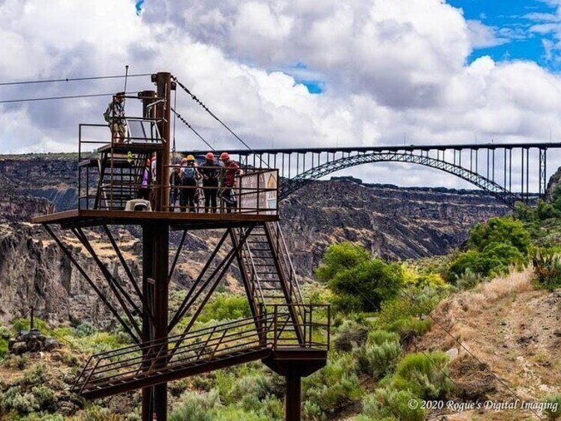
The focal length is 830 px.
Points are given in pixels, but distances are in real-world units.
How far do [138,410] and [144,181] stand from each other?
923 cm

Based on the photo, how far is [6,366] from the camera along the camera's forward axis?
25105 mm

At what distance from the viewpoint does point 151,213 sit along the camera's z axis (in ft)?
45.6

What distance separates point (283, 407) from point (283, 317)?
561cm

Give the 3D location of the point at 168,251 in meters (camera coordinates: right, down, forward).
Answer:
(-2.10, 0.77, 15.57)

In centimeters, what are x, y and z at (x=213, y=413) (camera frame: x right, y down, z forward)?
(-162, 492, 2017)

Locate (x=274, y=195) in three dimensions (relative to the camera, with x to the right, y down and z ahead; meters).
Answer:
(-0.11, -0.27, 15.14)

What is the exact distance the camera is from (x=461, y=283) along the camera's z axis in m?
27.6

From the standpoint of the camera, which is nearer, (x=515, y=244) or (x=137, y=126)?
(x=137, y=126)

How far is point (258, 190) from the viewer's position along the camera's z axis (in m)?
14.7

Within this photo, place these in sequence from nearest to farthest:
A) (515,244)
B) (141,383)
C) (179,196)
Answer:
(141,383), (179,196), (515,244)

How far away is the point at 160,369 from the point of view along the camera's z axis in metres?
14.0

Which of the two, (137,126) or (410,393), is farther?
(410,393)

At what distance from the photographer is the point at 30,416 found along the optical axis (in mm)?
22056

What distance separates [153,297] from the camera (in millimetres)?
15238

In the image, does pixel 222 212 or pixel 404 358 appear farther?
pixel 404 358

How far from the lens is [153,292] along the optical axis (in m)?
15.1

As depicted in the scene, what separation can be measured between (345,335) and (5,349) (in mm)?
14884

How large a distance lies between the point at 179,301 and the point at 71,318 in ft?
38.2

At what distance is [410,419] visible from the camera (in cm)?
1693

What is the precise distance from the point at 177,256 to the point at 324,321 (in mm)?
15290

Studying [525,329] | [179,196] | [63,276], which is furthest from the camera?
[63,276]

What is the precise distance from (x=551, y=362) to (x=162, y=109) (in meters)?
9.82
